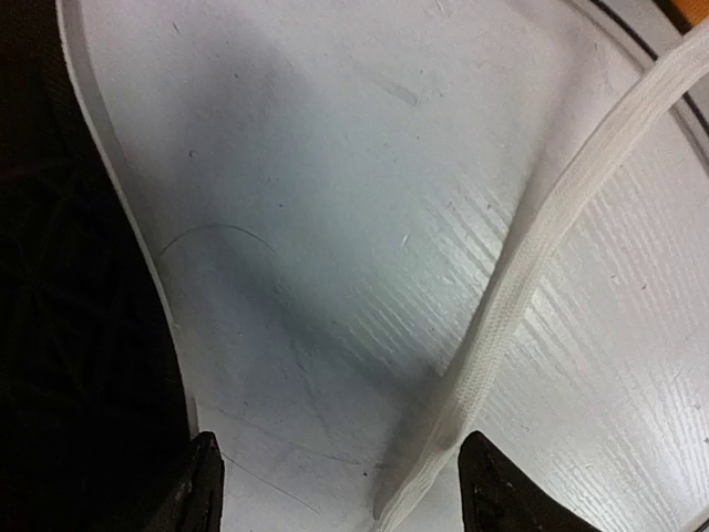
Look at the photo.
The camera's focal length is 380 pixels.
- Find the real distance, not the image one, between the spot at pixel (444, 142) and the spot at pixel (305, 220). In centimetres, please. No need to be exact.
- 4 centimetres
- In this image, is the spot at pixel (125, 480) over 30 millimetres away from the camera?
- yes
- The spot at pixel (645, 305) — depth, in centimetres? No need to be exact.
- 9 centimetres
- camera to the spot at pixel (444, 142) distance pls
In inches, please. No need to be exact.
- 4 inches
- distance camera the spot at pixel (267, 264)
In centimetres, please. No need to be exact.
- 10 centimetres
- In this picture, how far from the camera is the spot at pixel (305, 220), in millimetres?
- 96 millimetres
